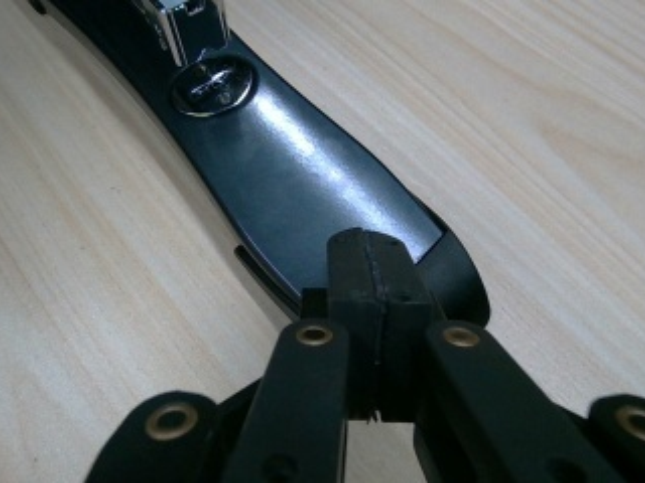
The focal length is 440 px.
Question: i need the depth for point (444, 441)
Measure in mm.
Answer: Approx. 66 mm

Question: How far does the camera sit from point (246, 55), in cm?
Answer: Approx. 14.3 cm

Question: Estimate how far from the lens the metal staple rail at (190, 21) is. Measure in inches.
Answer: Approx. 5.1 in

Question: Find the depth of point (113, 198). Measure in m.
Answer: Approx. 0.139 m

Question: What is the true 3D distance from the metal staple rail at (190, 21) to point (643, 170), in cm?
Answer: Approx. 15.6 cm

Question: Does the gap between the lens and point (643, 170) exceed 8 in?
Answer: No

